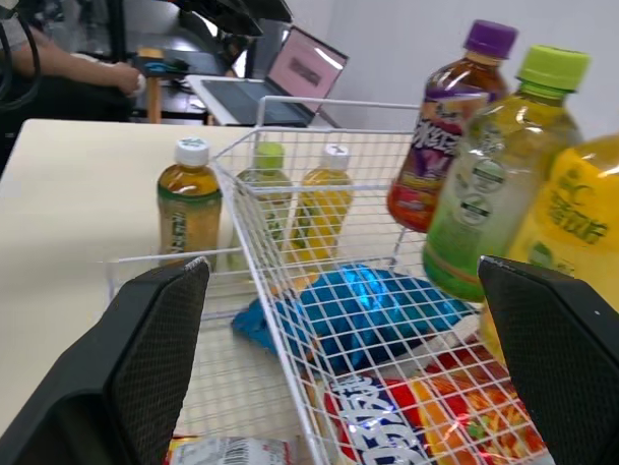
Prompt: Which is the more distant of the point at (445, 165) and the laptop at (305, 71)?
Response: The laptop at (305, 71).

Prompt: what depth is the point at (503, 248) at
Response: 227 mm.

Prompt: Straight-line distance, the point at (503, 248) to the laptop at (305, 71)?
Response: 1075 mm.

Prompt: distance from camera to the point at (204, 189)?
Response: 362 mm.

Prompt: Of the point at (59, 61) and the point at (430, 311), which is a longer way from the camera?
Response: The point at (59, 61).

